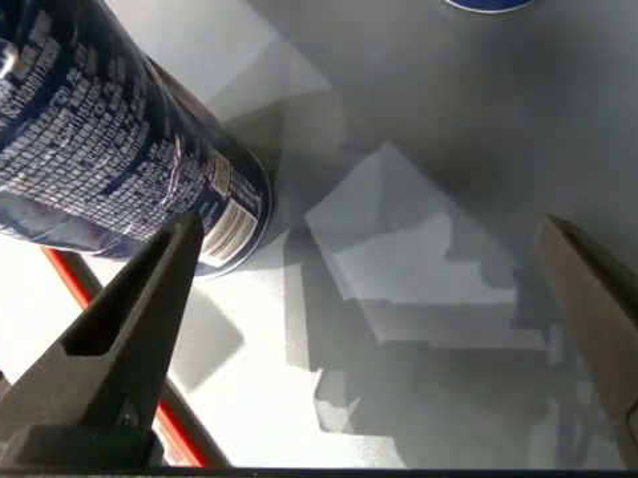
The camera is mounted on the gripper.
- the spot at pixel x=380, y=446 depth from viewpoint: 182 mm
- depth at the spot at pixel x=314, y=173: 210 mm
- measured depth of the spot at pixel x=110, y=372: 75 mm
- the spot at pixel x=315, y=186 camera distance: 209 mm
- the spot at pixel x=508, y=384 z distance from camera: 179 mm
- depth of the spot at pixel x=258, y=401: 194 mm
